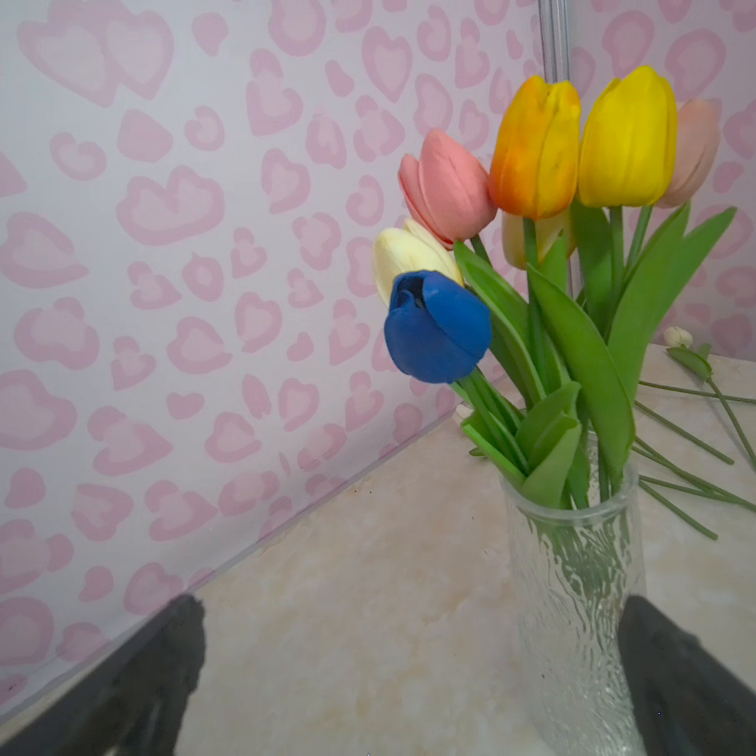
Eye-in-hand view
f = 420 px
Query: If the yellow tulip seen at (532, 177) were pushed directly away from the centre of the photo, which way would it move in the image, left or right?
A) right B) left
Result: A
Query: Scanning the camera image from right to left, does the yellow tulip seen at (532, 177) show up later than the gripper?
A) yes B) no
Result: B
